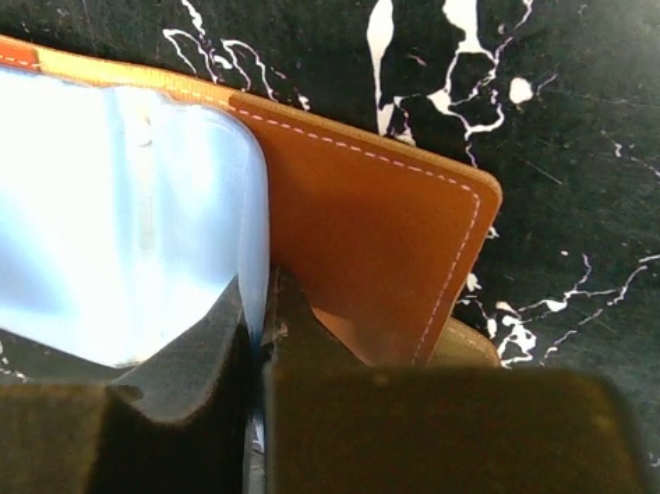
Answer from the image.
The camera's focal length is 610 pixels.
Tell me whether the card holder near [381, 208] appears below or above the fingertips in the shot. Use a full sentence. The card holder near [381, 208] appears above the fingertips in the shot.
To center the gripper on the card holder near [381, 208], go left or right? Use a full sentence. Aligning the TCP with the card holder near [381, 208] requires a shift to the right.
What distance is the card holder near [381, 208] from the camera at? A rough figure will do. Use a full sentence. By my estimate, the card holder near [381, 208] is 13 cm from the camera.
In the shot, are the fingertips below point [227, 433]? No.
